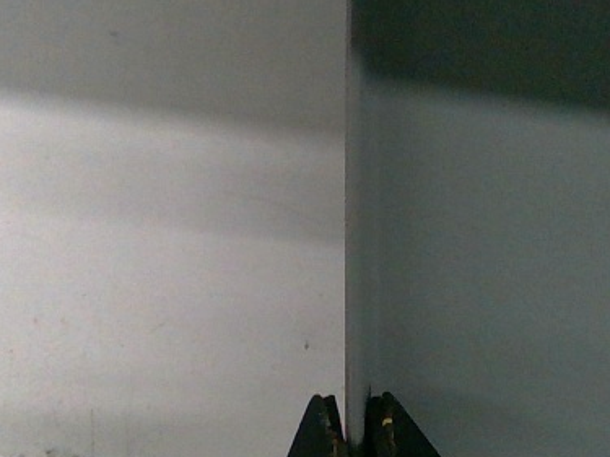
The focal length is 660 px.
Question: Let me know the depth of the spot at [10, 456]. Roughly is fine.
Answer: That's 19 centimeters.

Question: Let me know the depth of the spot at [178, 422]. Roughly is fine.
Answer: That's 20 centimeters.

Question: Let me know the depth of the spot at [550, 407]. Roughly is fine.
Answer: That's 11 centimeters.

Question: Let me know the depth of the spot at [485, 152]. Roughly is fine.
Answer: That's 12 centimeters.

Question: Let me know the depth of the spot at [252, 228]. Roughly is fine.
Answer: That's 23 centimeters.

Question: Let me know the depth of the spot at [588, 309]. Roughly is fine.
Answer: That's 11 centimeters.

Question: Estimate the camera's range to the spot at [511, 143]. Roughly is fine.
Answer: I'd say 12 centimeters.

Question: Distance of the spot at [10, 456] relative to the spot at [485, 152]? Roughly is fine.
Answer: They're about 16 centimeters apart.

